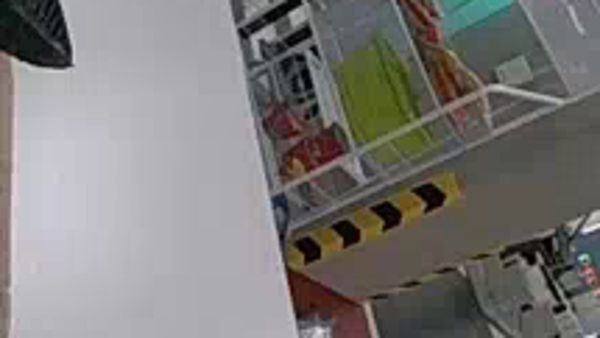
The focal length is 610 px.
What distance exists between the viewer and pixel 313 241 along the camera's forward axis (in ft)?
8.53

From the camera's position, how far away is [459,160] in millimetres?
2402

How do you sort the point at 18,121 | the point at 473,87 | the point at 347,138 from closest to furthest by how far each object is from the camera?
the point at 18,121
the point at 473,87
the point at 347,138

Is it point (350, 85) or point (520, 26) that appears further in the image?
point (520, 26)

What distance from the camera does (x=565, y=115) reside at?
7.377ft

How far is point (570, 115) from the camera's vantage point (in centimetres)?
223.9

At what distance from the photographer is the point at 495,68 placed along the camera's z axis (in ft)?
8.14

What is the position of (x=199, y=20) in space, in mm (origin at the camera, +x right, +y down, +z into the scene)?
(-120, -176, 737)

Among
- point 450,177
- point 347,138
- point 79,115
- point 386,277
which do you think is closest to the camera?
point 79,115

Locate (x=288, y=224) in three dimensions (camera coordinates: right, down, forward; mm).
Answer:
(-39, 200, 2143)

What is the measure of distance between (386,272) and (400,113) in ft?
4.34

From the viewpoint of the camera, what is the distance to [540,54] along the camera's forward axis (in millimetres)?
2400

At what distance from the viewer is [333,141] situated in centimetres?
196.6

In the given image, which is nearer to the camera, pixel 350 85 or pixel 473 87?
pixel 473 87

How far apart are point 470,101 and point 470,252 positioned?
4.552ft

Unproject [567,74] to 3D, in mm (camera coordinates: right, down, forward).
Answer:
(807, -284, 1827)

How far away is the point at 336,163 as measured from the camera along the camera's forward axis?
5.898 ft

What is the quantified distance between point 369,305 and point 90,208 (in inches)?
129.97

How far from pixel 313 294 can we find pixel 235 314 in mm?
2470

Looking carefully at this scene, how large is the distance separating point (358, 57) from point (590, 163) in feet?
3.75

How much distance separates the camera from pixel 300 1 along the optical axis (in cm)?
228.9

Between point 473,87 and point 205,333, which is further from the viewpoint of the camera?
point 473,87

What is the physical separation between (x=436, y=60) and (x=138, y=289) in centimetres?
154.3
